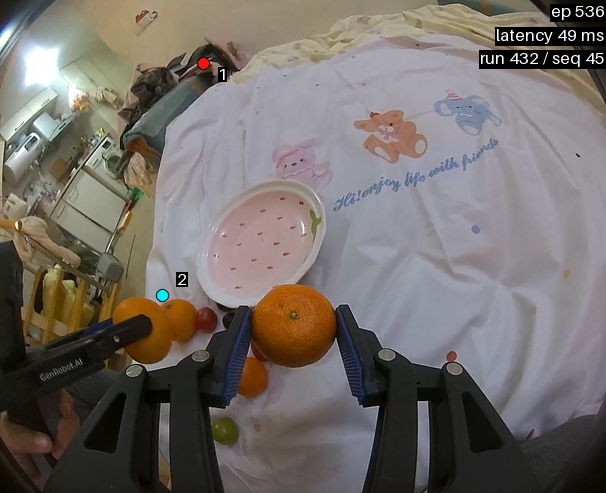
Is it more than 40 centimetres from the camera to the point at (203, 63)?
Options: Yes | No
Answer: Yes
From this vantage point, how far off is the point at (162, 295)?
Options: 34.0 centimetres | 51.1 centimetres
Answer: 34.0 centimetres
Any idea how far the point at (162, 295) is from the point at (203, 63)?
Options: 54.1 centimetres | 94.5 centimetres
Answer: 94.5 centimetres
